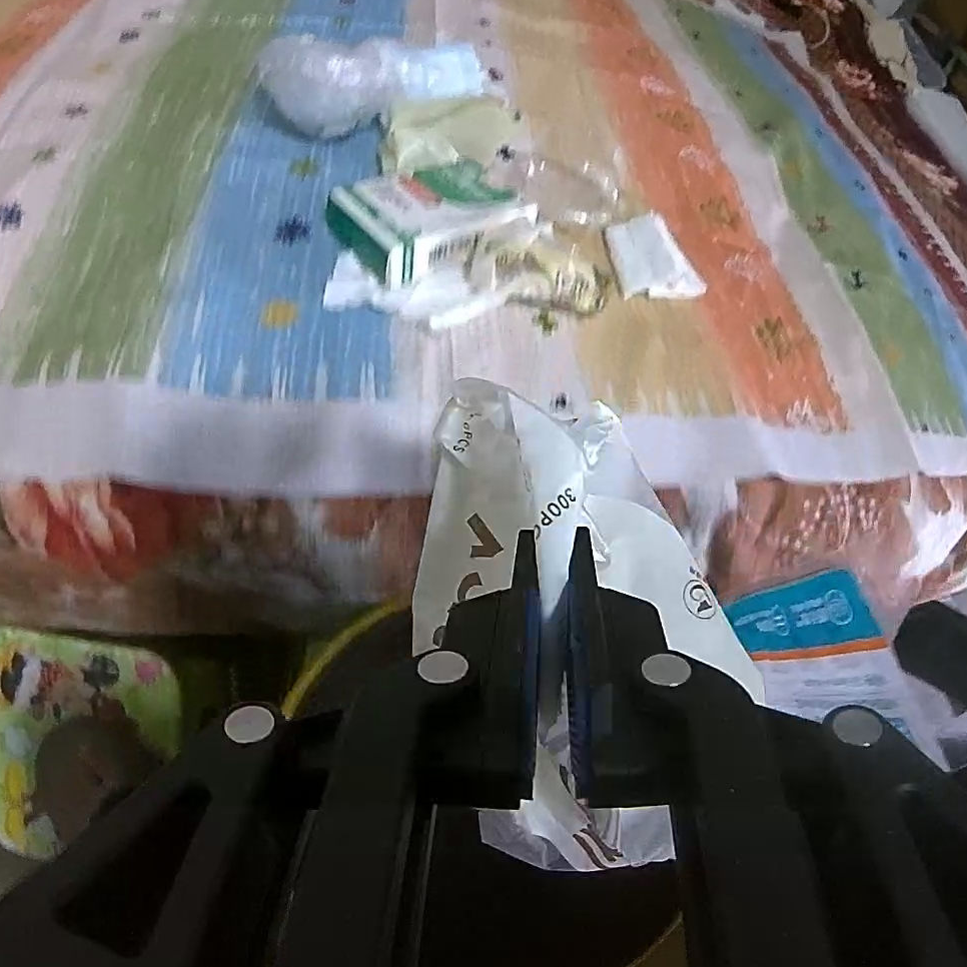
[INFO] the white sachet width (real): 4.7 cm.
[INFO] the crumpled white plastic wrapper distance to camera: 14.6 cm.
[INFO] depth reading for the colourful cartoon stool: 33.2 cm.
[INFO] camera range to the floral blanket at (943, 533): 43.3 cm.
